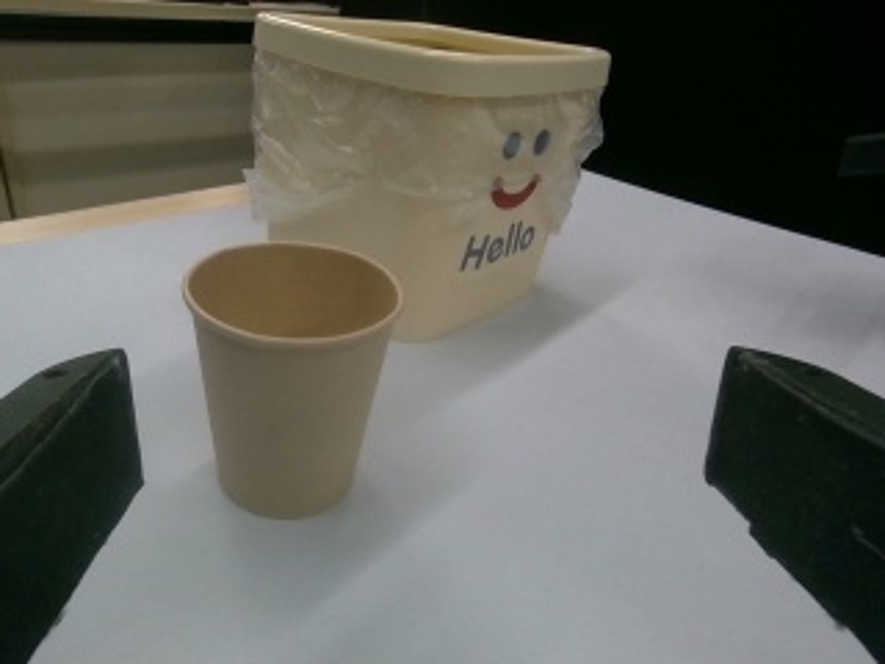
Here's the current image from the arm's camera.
Q: In this gripper camera view, is the brown paper cup too wide to fit between fingers that open to 4 inches? Return a boolean.
A: False
Q: Looking at the picture, would you say the brown paper cup is left or right of the bin @ 430,125?
A: Left.
Q: In the image, should the brown paper cup move up or down to reach the bin @ 430,125?
A: Up.
